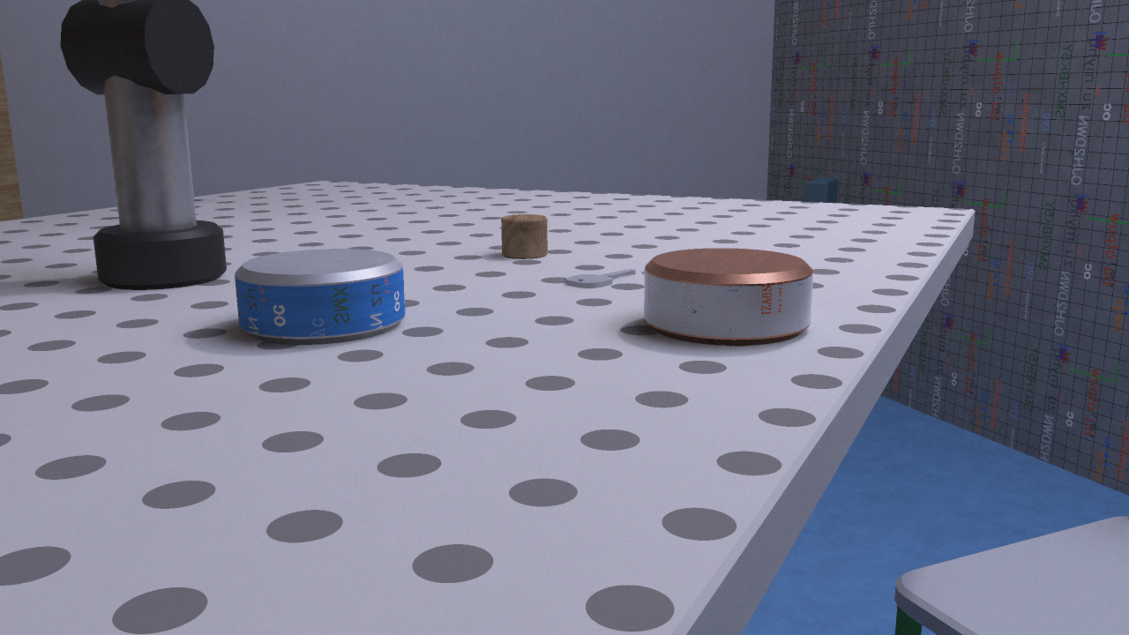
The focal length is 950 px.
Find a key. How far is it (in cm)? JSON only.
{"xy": [596, 279], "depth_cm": 60.5}
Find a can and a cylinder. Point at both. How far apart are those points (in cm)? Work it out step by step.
Can: pixel (320, 295), depth ≈ 45.8 cm
Cylinder: pixel (524, 236), depth ≈ 69.4 cm
Gap in the image plane ≈ 10.1 cm
Depth gap = 69.4 − 45.8 = 23.6 cm
Distance = √(gap in the image plane² + depth gap²) = √(10.1² + 23.6²) = 25.7 cm
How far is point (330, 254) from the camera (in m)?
0.515
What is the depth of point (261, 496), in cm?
29.1
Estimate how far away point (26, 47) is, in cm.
258.8
